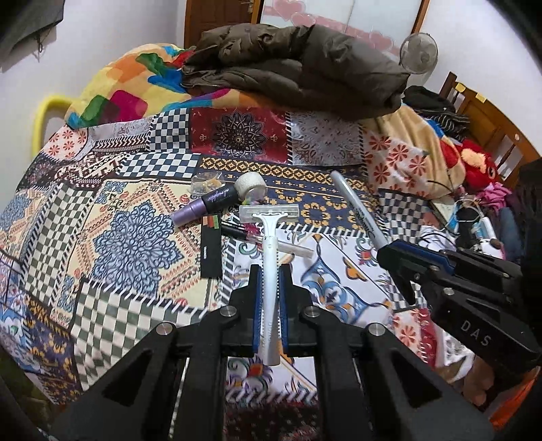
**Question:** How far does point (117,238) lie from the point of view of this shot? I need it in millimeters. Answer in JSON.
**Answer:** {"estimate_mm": 213}

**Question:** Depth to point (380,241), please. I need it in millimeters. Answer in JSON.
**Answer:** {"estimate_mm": 146}

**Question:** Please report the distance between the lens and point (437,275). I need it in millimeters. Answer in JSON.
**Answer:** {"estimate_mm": 89}

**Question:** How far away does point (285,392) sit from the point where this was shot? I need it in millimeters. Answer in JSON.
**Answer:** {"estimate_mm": 150}

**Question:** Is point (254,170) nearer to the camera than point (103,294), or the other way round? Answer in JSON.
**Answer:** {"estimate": "point (103,294)"}

